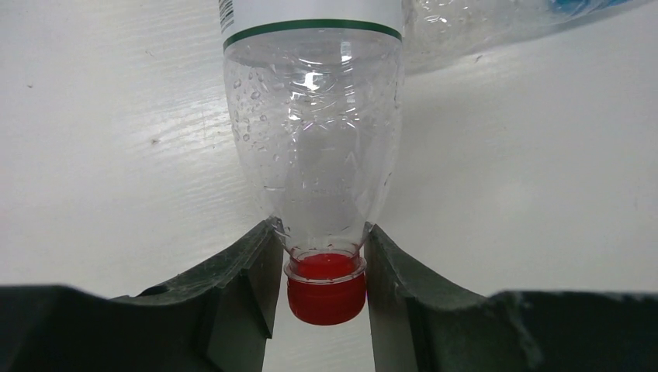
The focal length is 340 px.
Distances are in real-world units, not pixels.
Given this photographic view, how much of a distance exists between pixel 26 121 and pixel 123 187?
0.202ft

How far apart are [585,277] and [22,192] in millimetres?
367

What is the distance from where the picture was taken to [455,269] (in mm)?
226

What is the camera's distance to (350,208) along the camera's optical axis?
107 millimetres

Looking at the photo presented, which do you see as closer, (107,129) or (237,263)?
(237,263)

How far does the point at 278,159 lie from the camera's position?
100mm

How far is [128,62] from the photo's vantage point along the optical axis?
18.6cm

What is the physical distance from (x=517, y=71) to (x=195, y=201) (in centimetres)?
21.3

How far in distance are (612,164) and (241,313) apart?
0.848 feet

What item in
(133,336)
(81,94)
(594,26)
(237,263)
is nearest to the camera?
(133,336)

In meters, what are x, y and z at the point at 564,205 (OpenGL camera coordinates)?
(0.156, -0.011, -0.226)

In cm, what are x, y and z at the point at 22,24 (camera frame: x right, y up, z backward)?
(-16.6, 8.8, -17.8)

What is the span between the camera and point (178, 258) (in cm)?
20.7

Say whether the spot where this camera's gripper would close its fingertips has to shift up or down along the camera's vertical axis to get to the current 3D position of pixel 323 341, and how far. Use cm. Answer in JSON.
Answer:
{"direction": "down", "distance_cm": 8.5}

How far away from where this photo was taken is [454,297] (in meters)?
0.07

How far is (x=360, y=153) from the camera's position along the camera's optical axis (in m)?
0.10

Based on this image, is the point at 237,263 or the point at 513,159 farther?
the point at 513,159

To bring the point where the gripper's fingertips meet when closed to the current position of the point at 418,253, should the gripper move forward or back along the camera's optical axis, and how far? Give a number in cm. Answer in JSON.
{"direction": "forward", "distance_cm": 7.2}

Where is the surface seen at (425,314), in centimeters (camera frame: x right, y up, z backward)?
(1.1, -1.5, -4.1)

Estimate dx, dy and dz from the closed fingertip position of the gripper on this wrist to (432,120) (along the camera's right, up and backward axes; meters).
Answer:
(0.066, 0.059, -0.058)

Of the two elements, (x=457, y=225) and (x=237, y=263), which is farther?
(x=457, y=225)

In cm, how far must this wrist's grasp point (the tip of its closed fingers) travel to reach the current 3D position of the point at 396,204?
7.9

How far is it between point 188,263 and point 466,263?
180 mm

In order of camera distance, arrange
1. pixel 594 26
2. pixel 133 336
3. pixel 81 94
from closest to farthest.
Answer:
pixel 133 336 → pixel 81 94 → pixel 594 26

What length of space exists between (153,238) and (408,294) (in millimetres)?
183

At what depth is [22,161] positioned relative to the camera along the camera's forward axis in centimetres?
18.9

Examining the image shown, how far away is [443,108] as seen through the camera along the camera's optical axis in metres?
0.21
